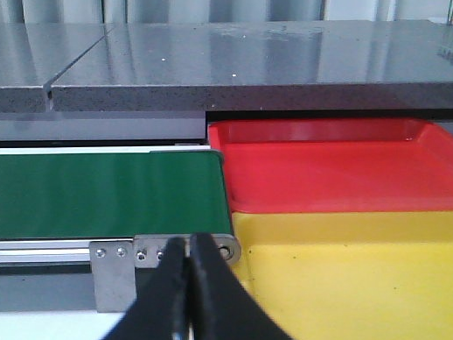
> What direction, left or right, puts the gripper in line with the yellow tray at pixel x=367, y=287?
Right.
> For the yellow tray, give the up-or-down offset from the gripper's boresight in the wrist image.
Down: 166 millimetres.
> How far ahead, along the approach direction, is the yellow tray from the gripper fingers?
207 millimetres.
